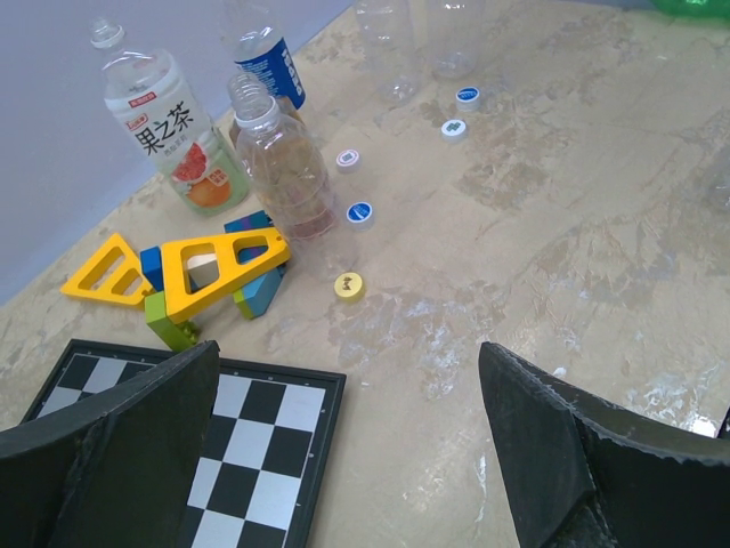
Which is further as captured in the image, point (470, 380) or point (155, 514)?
point (470, 380)

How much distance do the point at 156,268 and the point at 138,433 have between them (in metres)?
0.383

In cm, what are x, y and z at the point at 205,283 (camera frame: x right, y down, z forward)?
(-17.8, 0.6, 47.4)

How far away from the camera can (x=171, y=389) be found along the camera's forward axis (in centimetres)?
11.1

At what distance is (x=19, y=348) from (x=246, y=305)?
0.303 meters

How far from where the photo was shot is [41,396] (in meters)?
0.438

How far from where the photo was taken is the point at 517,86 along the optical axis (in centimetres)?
56.3

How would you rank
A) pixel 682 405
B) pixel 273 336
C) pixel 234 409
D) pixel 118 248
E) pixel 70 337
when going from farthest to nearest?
pixel 118 248
pixel 70 337
pixel 273 336
pixel 234 409
pixel 682 405

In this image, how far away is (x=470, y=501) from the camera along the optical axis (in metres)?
0.321

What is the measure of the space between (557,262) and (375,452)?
0.236 meters

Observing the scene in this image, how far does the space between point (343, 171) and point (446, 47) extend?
259 millimetres

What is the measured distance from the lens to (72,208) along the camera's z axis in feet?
1.975

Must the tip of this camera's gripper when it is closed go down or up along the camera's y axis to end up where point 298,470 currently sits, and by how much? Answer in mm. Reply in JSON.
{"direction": "down", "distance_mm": 124}

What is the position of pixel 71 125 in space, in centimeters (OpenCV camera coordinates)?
(-38.7, -19.6, 56.5)

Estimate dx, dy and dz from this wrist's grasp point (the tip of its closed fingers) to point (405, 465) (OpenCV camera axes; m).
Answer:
(0.034, 0.122, 0.197)

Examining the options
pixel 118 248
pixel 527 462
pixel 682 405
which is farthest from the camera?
pixel 118 248

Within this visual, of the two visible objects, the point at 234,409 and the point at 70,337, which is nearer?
the point at 234,409

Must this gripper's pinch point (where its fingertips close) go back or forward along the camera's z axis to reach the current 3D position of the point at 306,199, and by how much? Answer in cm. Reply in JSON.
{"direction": "forward", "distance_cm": 20.9}

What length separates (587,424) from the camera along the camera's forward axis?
7.9 centimetres

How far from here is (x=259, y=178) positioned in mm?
338

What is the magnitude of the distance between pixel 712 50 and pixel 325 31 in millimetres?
559

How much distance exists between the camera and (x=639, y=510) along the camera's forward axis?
0.198 feet

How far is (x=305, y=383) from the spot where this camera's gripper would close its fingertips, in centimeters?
24.7

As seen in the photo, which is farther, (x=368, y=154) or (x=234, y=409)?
(x=368, y=154)

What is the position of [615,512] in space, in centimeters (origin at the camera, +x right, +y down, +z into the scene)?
(3.7, 3.5, 6.6)

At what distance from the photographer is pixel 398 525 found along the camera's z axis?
323mm

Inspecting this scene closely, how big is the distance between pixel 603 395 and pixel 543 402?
292 mm
